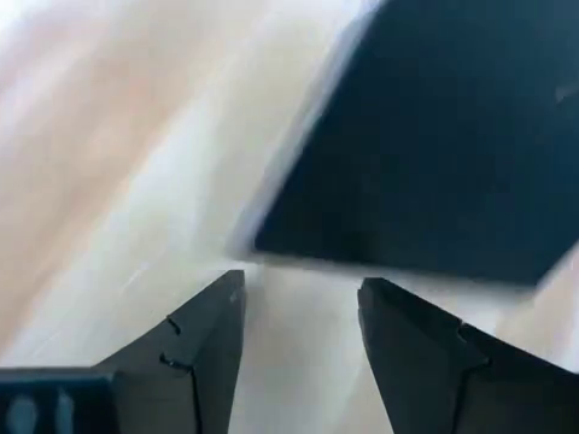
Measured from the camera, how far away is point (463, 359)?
62 millimetres

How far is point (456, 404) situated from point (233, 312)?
4.5cm

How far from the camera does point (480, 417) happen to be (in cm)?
5.6

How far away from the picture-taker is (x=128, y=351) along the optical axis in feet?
0.200

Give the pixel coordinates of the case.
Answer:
(457, 133)

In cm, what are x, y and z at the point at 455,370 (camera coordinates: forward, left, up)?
(6.2, -2.6, -2.4)

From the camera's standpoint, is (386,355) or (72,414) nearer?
(72,414)

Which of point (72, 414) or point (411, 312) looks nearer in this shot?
point (72, 414)

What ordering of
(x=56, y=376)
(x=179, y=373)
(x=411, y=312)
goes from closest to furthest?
1. (x=56, y=376)
2. (x=179, y=373)
3. (x=411, y=312)

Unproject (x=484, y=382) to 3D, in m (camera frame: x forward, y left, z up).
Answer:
(0.056, -0.028, -0.024)

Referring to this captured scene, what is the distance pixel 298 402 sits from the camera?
12.5cm

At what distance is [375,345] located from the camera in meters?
0.093

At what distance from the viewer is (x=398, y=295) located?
0.089m

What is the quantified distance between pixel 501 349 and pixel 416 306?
0.019 m

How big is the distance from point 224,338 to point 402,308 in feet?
0.122

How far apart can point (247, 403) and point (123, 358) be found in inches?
2.82

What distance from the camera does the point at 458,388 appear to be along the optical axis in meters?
0.061

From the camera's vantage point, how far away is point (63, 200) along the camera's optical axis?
0.114 meters
